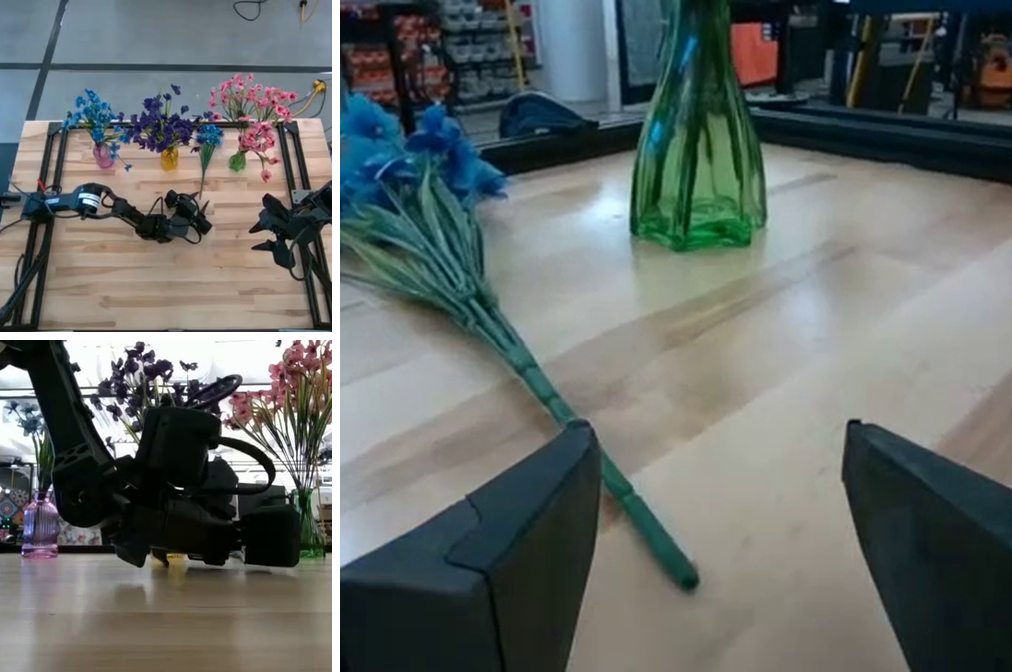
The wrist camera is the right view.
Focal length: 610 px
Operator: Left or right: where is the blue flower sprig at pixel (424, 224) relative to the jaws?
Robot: Hmm, left.
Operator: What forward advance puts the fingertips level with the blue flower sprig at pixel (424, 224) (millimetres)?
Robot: About 142mm.
